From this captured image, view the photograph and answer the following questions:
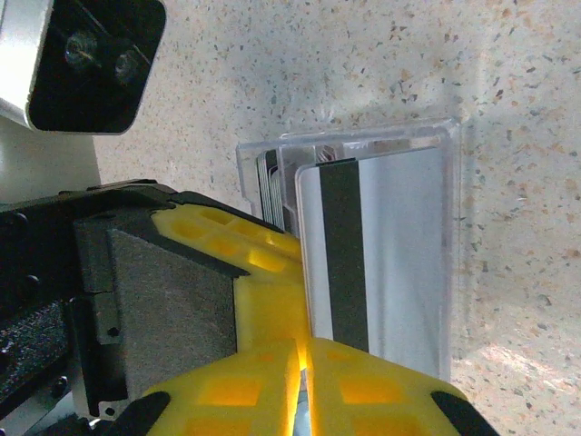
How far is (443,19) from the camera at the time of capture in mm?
127

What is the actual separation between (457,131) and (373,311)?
3.08 inches

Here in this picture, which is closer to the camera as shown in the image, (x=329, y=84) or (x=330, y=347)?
(x=330, y=347)

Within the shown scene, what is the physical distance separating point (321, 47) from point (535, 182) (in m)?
0.11

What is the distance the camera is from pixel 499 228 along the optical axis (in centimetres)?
13.0

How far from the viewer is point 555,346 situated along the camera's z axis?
12.7 cm

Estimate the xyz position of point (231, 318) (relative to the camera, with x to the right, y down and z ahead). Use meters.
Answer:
(-0.014, 0.023, 0.084)

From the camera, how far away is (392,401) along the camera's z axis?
0.06 m

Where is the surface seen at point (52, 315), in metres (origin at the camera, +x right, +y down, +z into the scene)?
(-0.061, 0.024, 0.090)

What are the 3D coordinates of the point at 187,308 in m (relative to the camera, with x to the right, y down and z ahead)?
(-0.025, 0.021, 0.085)

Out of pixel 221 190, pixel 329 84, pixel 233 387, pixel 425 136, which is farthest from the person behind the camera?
pixel 221 190

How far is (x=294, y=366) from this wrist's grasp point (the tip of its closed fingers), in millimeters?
13

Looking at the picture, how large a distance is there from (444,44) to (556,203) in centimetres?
6.8

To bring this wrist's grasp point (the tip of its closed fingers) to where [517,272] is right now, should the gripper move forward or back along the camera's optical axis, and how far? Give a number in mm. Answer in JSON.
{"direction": "forward", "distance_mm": 36}

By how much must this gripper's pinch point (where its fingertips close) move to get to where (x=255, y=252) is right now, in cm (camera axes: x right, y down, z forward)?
(-1.2, -2.6, 0.7)

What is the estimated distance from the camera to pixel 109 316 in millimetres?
96

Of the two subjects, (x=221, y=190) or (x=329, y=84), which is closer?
(x=329, y=84)

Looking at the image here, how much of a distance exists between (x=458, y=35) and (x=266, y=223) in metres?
0.10

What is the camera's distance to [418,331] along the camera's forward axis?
0.11 m

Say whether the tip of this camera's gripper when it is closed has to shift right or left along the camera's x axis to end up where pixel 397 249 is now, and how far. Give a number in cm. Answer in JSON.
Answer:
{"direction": "right", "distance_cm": 2.9}

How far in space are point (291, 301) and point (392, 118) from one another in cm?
9.8

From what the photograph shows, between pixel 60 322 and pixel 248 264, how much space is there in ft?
0.17

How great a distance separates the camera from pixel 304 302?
92 millimetres

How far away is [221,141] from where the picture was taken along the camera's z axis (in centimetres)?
23.8

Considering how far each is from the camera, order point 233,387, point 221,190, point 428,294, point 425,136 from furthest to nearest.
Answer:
point 221,190, point 425,136, point 428,294, point 233,387

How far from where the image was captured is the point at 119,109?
108mm

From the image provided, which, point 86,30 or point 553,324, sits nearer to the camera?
point 86,30
